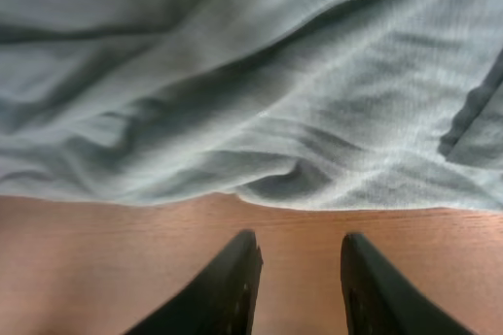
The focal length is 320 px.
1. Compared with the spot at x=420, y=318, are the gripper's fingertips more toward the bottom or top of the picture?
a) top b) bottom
a
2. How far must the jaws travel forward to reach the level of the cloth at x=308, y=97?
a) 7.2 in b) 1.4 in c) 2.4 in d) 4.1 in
c
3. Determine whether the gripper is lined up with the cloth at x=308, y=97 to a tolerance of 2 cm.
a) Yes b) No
b
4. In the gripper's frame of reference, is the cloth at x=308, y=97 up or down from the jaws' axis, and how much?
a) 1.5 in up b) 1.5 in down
a
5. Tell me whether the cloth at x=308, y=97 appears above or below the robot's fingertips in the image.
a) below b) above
b
